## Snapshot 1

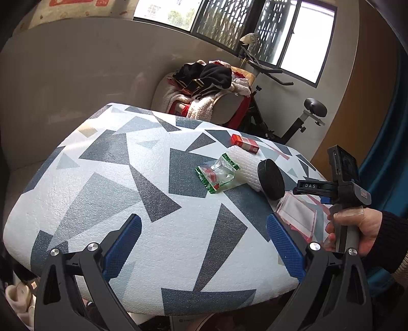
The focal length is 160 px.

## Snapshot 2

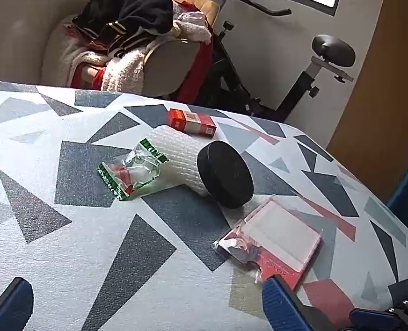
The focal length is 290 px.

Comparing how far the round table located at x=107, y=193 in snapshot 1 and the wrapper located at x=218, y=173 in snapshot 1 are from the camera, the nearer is the round table.
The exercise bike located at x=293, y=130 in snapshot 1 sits 42 inches from the camera.
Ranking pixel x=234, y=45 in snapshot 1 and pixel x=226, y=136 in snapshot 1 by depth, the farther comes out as pixel x=234, y=45 in snapshot 1.
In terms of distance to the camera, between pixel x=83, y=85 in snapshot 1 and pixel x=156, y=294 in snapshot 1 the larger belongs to pixel x=83, y=85 in snapshot 1.
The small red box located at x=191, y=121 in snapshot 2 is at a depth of 22 inches.
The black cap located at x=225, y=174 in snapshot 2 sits 14 inches from the camera.
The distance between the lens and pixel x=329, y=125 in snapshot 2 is 54 inches.
